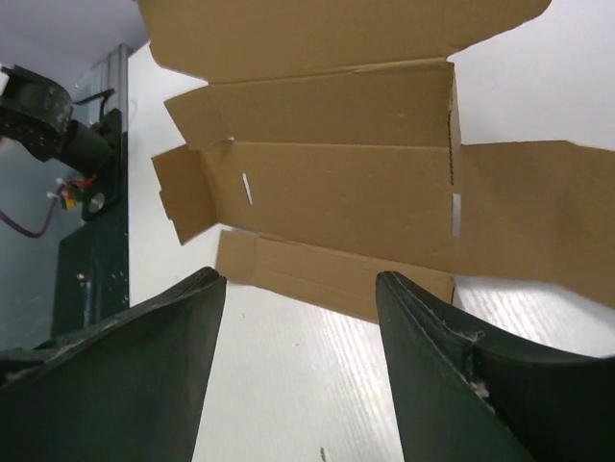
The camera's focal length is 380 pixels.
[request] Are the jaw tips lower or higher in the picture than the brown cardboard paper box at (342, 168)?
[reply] Lower
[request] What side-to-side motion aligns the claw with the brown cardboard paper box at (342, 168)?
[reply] Right by 28 millimetres
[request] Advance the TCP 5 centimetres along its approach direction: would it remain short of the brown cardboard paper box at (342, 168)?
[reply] Yes
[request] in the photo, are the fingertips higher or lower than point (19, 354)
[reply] Higher
